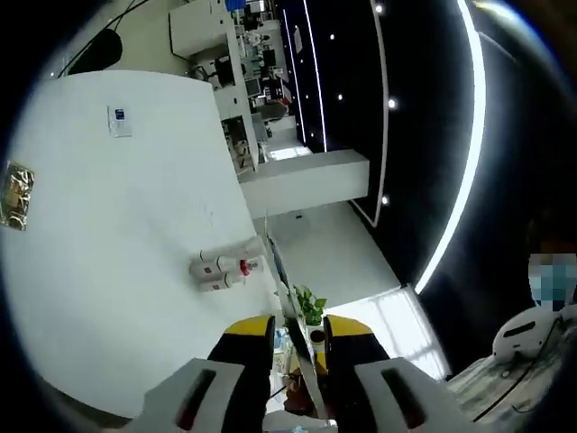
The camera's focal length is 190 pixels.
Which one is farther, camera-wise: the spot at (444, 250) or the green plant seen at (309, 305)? the spot at (444, 250)
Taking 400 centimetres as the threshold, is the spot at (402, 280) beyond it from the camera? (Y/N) N
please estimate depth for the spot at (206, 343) 34 centimetres
